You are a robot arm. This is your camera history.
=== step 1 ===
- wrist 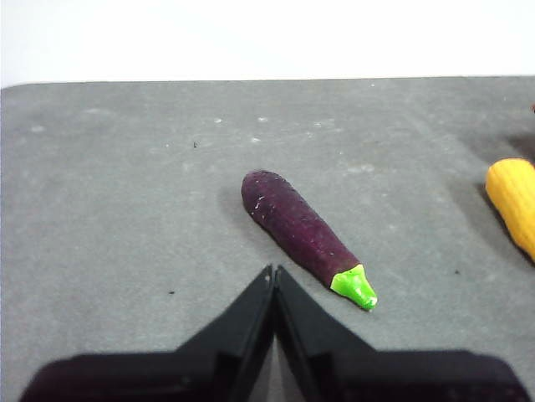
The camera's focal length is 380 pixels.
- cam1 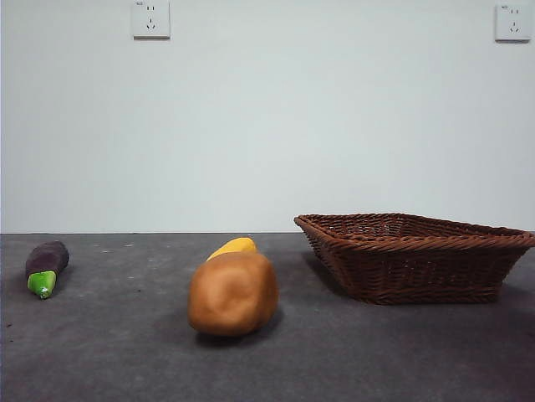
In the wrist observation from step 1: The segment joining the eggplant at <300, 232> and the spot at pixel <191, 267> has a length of 8.6 centimetres.
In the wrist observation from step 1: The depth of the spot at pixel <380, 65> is 71.4 centimetres.
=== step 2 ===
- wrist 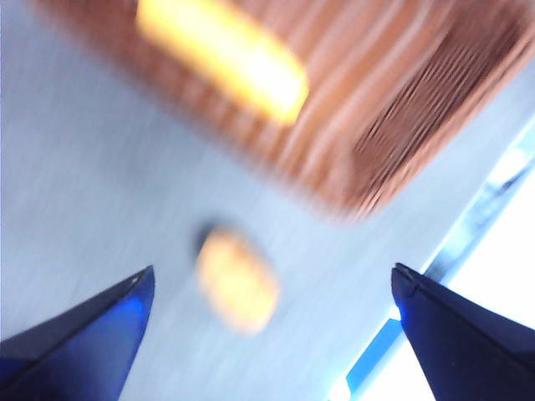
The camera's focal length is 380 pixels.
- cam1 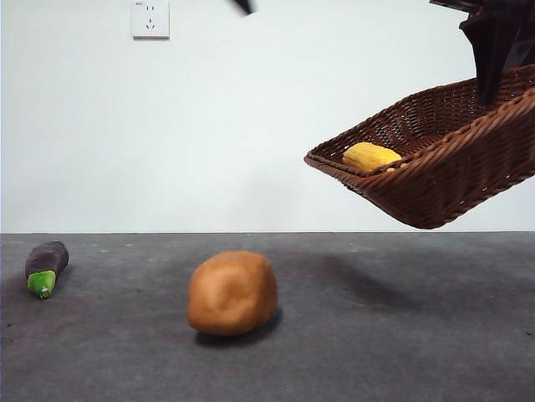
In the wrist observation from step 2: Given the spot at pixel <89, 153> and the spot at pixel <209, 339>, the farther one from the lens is the spot at pixel <89, 153>.
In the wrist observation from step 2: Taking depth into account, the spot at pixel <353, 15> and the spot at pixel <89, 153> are 28.3 centimetres apart.
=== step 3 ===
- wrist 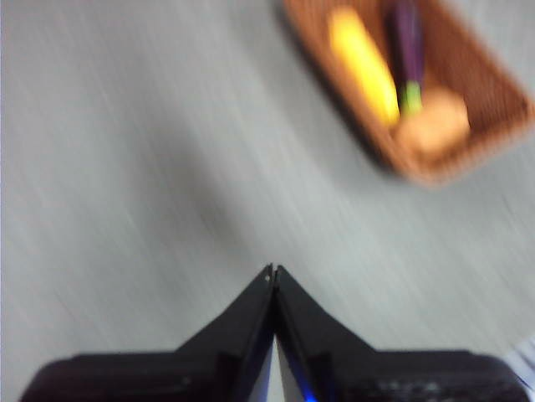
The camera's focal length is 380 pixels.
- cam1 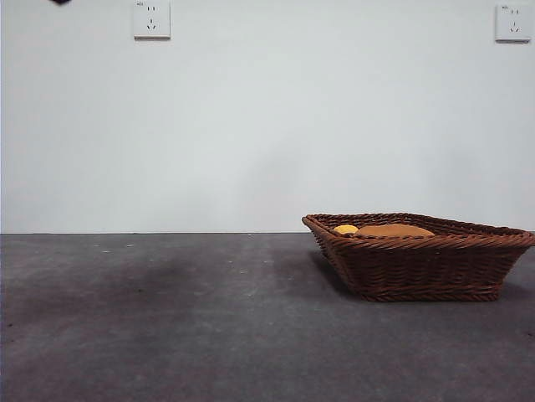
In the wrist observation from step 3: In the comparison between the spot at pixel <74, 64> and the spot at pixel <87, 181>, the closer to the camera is the spot at pixel <87, 181>.
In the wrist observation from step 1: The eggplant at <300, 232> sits 28.5 centimetres from the camera.
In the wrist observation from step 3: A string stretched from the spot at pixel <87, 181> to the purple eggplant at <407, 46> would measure 39.9 centimetres.
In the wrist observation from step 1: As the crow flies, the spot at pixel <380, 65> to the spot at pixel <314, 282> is 56.3 centimetres.
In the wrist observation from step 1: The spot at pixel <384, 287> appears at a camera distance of 27.7 centimetres.
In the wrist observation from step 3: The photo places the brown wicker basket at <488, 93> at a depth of 43.4 centimetres.
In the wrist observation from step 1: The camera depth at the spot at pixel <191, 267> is 28.6 centimetres.
